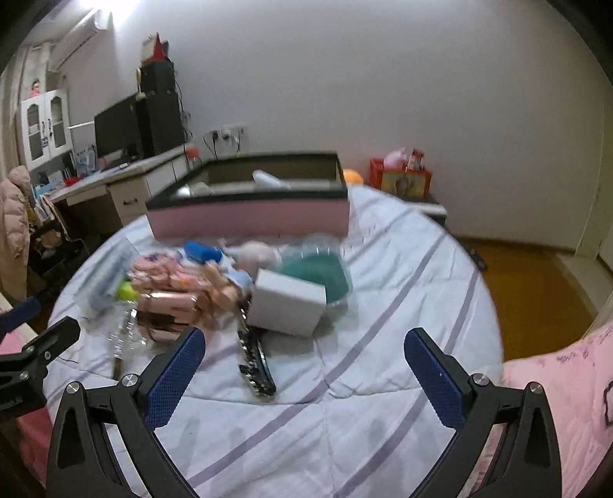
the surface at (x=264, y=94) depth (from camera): 115.8 cm
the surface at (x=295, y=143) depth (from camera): 132.3 cm
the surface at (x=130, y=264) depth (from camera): 21.3 cm
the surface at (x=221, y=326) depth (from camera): 17.6 cm
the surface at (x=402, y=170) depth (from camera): 115.4 cm
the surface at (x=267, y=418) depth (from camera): 11.4 cm
